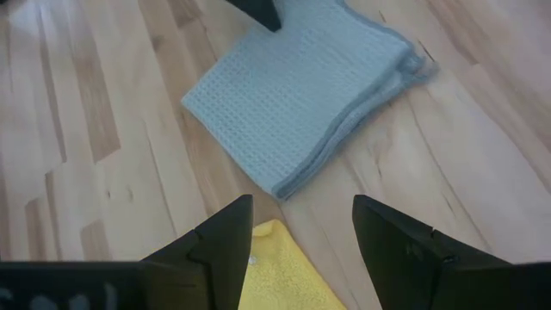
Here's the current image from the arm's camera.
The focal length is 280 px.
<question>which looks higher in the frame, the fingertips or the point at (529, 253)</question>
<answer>the fingertips</answer>
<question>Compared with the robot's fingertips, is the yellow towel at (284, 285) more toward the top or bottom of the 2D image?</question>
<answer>bottom</answer>
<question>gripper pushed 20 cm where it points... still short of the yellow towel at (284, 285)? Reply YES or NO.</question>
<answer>NO</answer>
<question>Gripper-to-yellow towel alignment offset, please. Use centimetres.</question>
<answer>left 0.3 cm, down 15.2 cm</answer>
